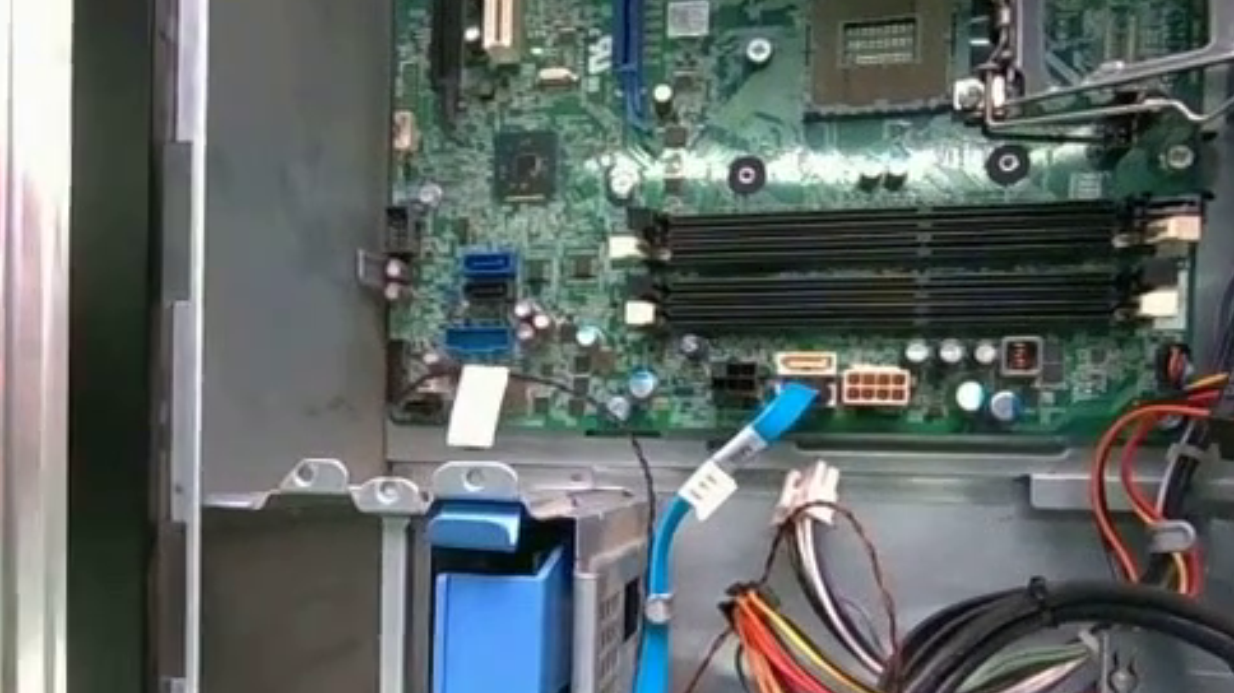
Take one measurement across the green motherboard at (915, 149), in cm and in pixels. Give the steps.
Real size ≈ 24.3 cm
Edges: (393, 149), (1202, 149)
Size in the image = 1202 − 393 = 809 px
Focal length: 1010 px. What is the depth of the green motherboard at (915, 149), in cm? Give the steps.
Distance from the camera = focal length × real size ÷ size in the image = 1010 × 24.3 ÷ 809 = 30.3 cm
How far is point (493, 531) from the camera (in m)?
0.191
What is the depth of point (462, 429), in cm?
28.0
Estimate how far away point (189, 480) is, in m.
0.203
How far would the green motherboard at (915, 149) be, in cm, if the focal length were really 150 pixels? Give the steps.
Distance from the camera = focal length × real size ÷ size in the image = 150 × 24.3 ÷ 809 = 4.5 cm
